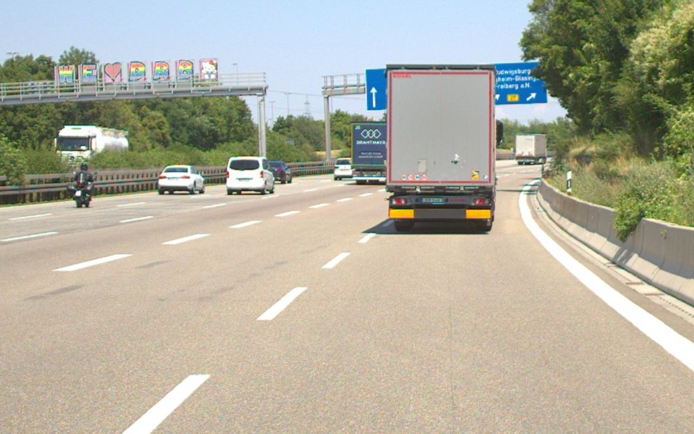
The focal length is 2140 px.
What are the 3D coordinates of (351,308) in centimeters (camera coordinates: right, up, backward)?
(5, -100, -2349)

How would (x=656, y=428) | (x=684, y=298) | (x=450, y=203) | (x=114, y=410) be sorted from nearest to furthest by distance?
1. (x=656, y=428)
2. (x=114, y=410)
3. (x=684, y=298)
4. (x=450, y=203)

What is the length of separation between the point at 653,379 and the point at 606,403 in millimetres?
1680

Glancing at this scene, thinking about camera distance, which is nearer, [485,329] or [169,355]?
[169,355]

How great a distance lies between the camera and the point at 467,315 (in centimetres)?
2232

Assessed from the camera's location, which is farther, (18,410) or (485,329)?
(485,329)

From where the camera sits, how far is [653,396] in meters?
14.4

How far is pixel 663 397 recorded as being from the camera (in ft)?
47.1

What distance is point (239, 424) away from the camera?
12890mm

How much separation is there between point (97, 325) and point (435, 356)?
491cm

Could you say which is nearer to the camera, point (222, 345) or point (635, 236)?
point (222, 345)

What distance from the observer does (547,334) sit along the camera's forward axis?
19835mm

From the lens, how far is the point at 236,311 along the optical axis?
2322 cm

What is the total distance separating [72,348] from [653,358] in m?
4.96

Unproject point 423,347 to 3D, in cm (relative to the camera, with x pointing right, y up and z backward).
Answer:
(66, -112, -1838)

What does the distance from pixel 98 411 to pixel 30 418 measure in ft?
1.84

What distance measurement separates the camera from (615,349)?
18.2m

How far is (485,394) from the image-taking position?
14.6 metres

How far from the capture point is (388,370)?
16.3m

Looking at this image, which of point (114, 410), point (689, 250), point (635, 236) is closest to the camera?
point (114, 410)

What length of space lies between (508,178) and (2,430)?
37.0 m

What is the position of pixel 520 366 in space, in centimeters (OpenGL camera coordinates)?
(135, -116, -1660)

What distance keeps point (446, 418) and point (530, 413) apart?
24.5 inches
